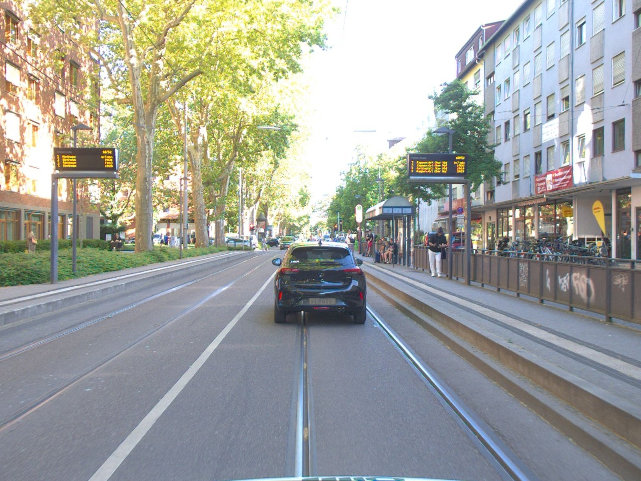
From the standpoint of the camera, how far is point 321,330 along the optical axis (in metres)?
10.9

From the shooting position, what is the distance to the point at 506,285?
50.1ft

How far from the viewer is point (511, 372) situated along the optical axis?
683cm

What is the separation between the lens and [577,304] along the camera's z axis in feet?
37.1

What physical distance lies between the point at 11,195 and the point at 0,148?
3.11 meters

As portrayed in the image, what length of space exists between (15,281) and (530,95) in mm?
32184

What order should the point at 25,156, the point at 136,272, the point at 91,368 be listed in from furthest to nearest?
1. the point at 25,156
2. the point at 136,272
3. the point at 91,368

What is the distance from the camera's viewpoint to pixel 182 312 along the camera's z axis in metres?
13.6

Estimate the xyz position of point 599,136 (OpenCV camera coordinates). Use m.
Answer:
(13.49, -4.80, 31.22)

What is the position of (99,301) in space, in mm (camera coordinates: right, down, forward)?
(-4936, 1297, 14427)

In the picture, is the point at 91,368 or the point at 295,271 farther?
the point at 295,271

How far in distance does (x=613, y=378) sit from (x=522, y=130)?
1495 inches

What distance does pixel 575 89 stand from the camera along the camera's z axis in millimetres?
33132

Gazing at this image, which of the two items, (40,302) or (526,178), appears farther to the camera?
(526,178)

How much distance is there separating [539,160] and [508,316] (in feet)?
103

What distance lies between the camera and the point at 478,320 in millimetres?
9558

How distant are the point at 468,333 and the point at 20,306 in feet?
25.6

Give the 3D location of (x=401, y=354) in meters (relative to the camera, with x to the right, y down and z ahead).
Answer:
(1.09, 1.47, 8.75)

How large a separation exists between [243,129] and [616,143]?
33469 millimetres

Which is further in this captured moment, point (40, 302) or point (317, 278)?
point (40, 302)

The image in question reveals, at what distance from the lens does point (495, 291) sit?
1538cm

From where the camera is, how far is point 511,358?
7292 millimetres

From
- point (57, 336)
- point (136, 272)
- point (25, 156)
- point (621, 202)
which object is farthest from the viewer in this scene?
point (25, 156)
